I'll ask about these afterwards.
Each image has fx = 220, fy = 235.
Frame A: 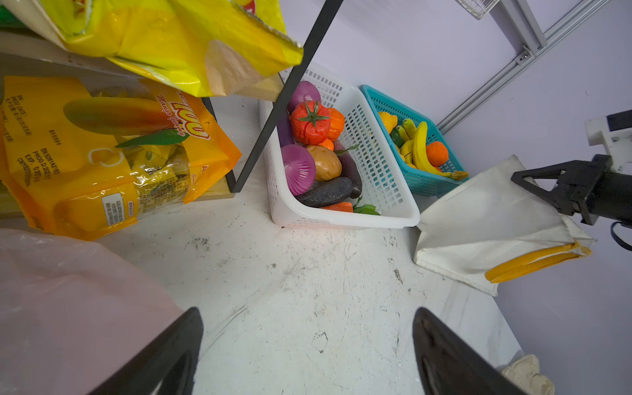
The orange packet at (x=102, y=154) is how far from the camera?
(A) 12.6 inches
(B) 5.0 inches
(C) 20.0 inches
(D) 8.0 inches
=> (D) 8.0 inches
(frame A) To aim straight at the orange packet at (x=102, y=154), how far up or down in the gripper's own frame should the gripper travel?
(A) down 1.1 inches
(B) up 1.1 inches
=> (B) up 1.1 inches
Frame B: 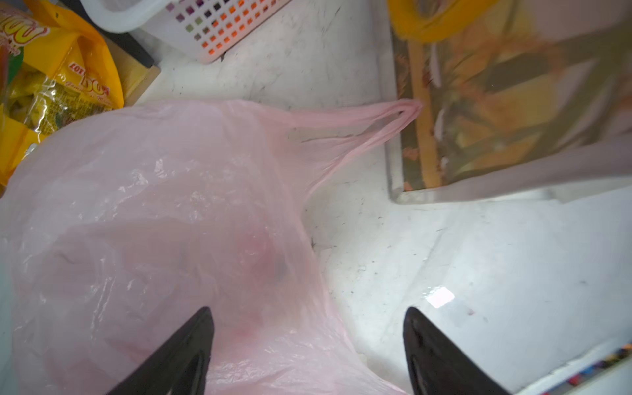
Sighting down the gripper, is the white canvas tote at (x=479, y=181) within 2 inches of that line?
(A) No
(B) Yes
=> (A) No
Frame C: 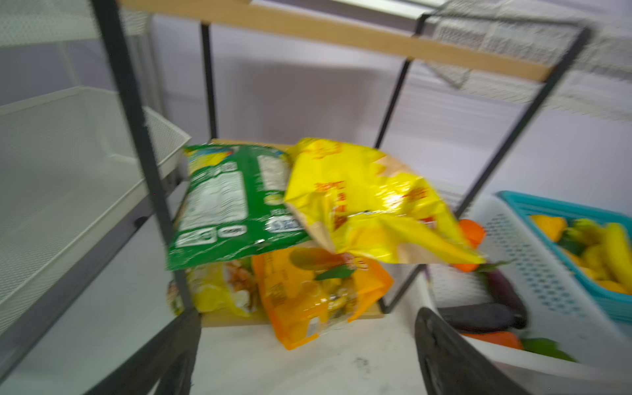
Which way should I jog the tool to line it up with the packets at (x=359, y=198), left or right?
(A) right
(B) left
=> (A) right
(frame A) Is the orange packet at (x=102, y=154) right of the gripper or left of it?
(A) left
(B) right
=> (A) left
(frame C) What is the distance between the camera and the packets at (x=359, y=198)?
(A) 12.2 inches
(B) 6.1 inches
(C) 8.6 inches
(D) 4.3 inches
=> (C) 8.6 inches
